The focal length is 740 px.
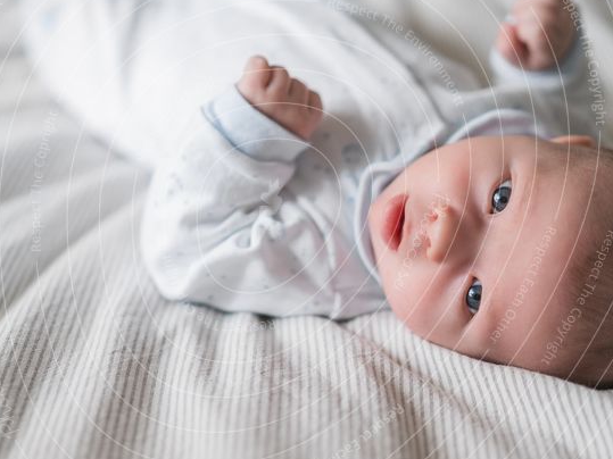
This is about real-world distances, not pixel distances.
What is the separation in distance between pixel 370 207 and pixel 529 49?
7.7 inches

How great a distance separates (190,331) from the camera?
427mm

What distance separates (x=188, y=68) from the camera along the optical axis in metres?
0.53

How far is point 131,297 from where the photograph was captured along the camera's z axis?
0.44m

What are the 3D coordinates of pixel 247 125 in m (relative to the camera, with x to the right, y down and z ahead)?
(-0.04, -0.06, 0.46)

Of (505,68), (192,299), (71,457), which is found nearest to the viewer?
(71,457)

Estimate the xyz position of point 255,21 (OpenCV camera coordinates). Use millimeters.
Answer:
(-38, -155, 552)

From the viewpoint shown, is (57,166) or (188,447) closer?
(188,447)

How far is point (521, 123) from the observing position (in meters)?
0.54

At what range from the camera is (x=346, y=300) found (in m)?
0.48

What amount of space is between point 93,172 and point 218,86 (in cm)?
11

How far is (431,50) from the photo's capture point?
58cm

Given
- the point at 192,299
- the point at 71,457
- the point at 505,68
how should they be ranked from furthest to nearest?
the point at 505,68, the point at 192,299, the point at 71,457

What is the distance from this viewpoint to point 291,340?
428 millimetres

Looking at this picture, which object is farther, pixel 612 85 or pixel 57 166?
pixel 612 85

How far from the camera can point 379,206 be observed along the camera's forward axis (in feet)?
1.54

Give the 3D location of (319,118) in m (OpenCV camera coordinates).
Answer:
(0.01, -0.07, 0.49)

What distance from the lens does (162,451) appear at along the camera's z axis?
0.35 metres

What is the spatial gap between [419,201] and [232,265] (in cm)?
12

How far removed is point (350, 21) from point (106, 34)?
18 centimetres

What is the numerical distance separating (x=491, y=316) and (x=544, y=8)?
263 millimetres

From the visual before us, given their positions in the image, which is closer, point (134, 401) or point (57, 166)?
point (134, 401)

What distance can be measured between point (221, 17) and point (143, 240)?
185 millimetres
